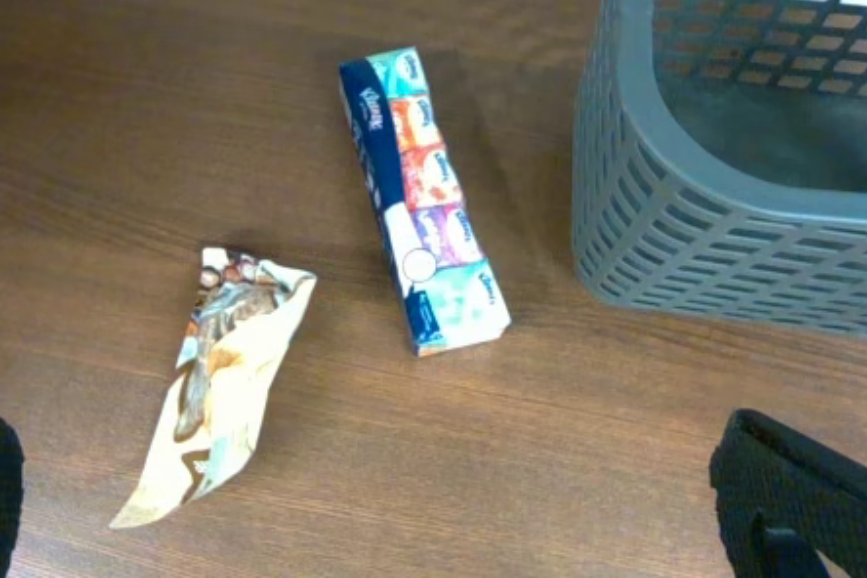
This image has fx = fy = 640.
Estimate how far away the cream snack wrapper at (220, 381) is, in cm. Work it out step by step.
Real size ≈ 18.2 cm
Edges: (178, 507), (261, 261)
Size in pixels = √((261 - 178)² + (507 - 261)²) = 260 px
Distance from the camera = focal length · real size / size in pixels = 640 · 18.2 / 260 = 44.8 cm
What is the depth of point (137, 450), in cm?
48.3
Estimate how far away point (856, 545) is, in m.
0.069
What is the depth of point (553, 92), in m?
0.627
